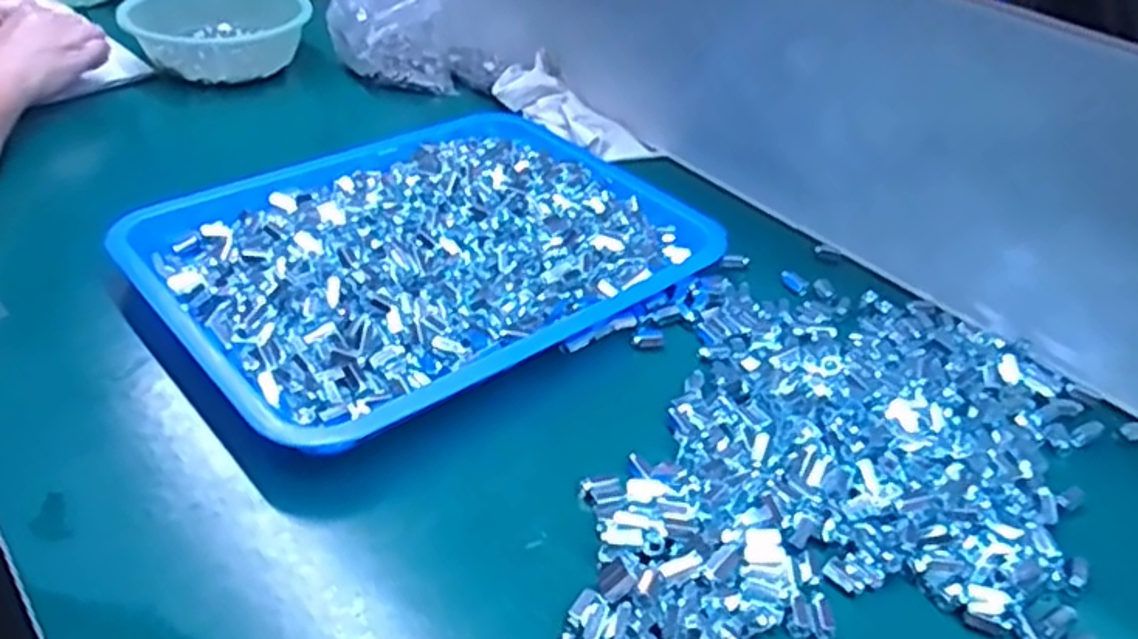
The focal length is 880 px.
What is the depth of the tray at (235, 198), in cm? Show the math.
Edges: (106, 249), (725, 233)
True span ≈ 46.8 cm
Span in the image = √((725 − 106)² + (249 − 233)²) = 619 px
Distance from the camera = focal length × true span / span in the image = 880 × 46.8 / 619 = 66.5 cm
